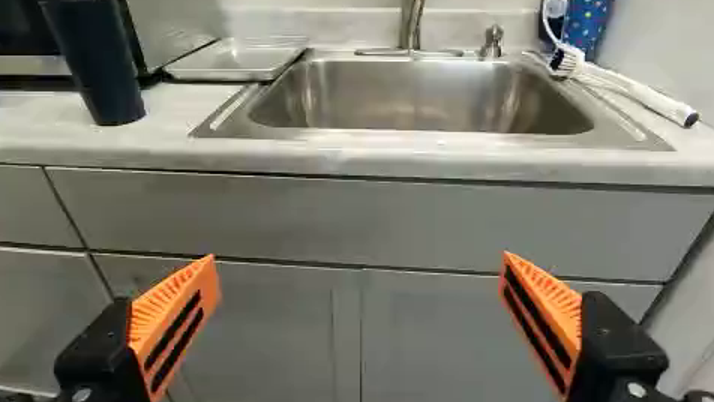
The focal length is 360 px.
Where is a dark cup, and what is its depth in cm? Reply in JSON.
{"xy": [98, 63], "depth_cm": 44.2}
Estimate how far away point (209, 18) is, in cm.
79.2
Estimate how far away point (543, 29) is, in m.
0.791
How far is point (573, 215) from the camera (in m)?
0.433
